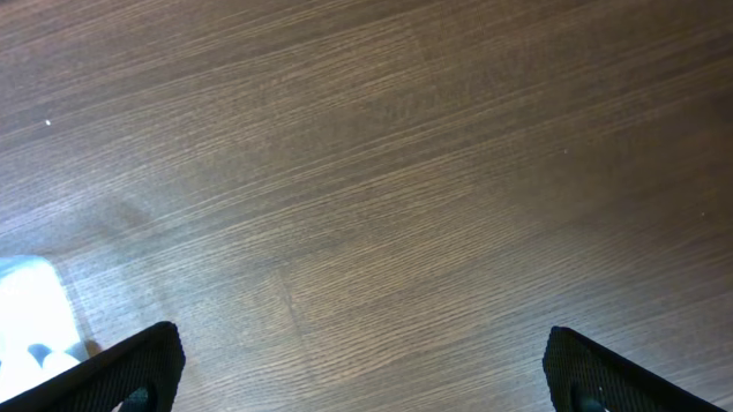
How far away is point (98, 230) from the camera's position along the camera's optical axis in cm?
29.6

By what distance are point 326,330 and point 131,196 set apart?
19.0 cm

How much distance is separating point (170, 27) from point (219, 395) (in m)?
0.300

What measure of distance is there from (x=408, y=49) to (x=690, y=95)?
233mm

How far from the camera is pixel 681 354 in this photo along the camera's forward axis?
29.6 cm

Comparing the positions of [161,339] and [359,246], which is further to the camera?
[359,246]

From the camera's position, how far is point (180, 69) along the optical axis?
30.1cm

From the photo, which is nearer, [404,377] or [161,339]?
[161,339]

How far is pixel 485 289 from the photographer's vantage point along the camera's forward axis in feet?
0.974

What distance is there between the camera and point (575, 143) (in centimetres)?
30.2

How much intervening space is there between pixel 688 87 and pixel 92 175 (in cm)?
48.8

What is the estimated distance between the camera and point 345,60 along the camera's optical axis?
30.3 cm

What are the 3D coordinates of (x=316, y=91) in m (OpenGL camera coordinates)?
(-0.040, 0.092, -0.301)

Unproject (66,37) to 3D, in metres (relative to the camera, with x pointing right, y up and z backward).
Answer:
(-0.246, 0.138, -0.301)

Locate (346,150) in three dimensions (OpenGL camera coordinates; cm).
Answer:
(-1.6, 4.4, -30.0)

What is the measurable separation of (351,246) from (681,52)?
1.022ft

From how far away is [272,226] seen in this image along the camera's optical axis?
297 mm

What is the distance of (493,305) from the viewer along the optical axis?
0.297 metres

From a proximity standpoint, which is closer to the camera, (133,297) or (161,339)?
(161,339)

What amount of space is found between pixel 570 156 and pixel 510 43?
0.341ft

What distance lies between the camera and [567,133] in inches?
11.89
